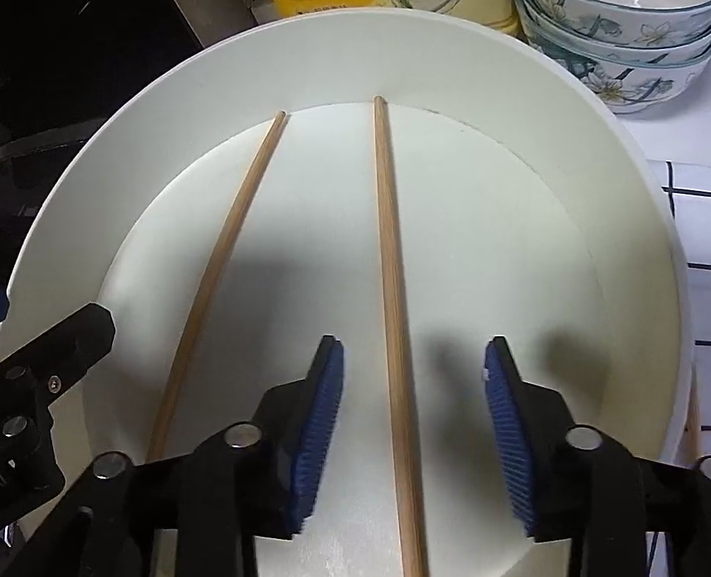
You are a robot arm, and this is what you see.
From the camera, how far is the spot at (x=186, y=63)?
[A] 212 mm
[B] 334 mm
[A]
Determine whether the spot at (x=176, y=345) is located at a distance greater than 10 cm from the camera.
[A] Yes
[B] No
[A]
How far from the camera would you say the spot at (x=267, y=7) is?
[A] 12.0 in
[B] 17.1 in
[A]
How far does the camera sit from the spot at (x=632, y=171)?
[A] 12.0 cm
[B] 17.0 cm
[A]
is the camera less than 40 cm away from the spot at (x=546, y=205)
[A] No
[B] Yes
[B]
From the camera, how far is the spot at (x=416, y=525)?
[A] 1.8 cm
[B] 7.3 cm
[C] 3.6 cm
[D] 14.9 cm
[D]
